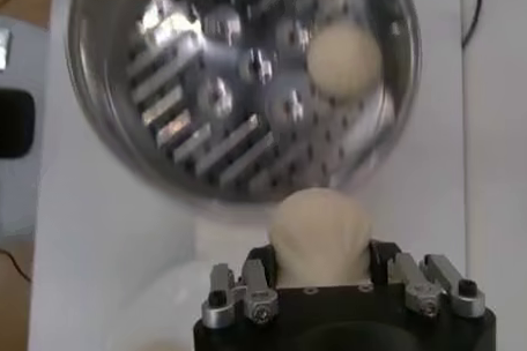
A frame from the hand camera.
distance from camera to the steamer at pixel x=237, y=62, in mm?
Around 382 millimeters.
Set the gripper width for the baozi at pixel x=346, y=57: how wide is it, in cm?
Around 7.4 centimeters.
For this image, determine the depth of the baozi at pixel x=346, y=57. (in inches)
Around 14.5 inches.
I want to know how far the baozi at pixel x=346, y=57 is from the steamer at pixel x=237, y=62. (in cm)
Around 10.8 centimeters.
